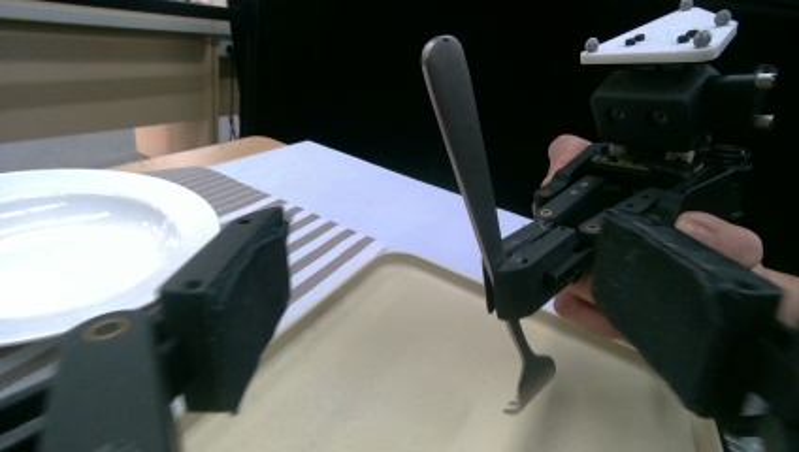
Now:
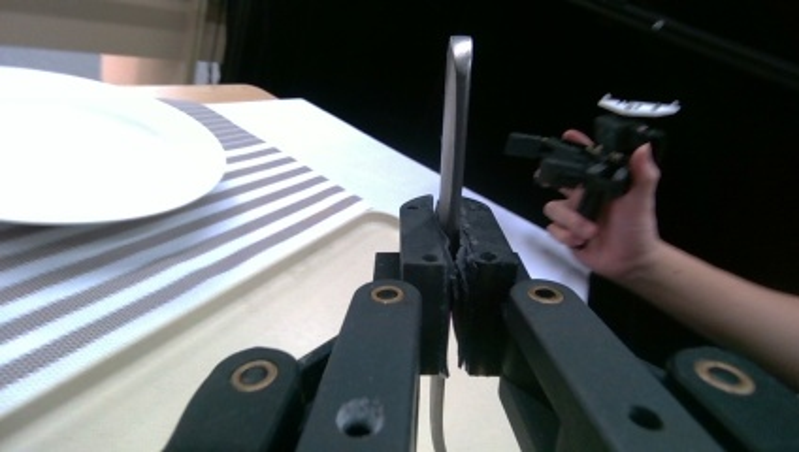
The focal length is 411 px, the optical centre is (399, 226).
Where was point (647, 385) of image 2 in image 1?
on the gripper
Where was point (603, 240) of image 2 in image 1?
hidden
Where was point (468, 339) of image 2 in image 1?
on the gripper
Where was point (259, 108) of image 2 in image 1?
[264, 159]
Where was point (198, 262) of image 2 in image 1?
hidden
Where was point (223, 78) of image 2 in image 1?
[242, 129]
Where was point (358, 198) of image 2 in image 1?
[371, 239]
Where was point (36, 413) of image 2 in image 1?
out of view
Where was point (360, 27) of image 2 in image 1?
[363, 56]
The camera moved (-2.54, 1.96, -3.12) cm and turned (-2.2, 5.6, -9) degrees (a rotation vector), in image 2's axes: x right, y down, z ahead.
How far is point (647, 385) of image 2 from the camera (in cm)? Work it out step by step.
In image 1: it moves with the camera, so can't triangulate
Depth by eye ≈ 5.3 cm
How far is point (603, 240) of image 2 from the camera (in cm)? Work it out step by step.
In image 1: hidden, so can't triangulate
Depth by eye ≈ 45.4 cm
